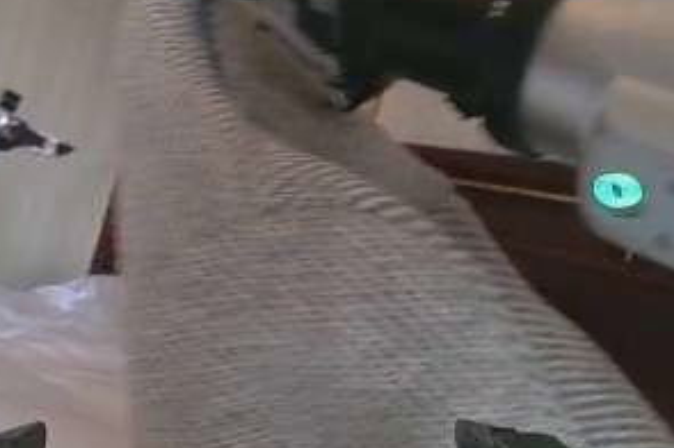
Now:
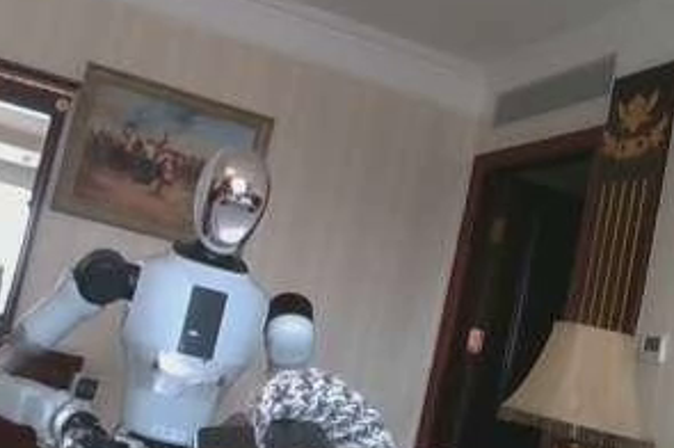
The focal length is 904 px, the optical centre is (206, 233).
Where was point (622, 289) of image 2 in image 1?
hidden
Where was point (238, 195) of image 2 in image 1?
out of view
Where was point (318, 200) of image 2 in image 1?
out of view
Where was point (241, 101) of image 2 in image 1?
out of view
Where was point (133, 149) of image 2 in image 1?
out of view
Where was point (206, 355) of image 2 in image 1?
out of view
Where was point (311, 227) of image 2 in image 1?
out of view
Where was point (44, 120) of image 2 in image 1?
out of view
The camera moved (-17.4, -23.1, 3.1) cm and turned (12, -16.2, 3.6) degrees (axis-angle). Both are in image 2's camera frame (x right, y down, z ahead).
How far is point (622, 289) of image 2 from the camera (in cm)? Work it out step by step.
Match in image 1: hidden, so can't triangulate
Estimated depth ≈ 290.6 cm
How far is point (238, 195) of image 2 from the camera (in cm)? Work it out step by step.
Match in image 1: out of view, so can't triangulate
Estimated depth ≈ 179.4 cm
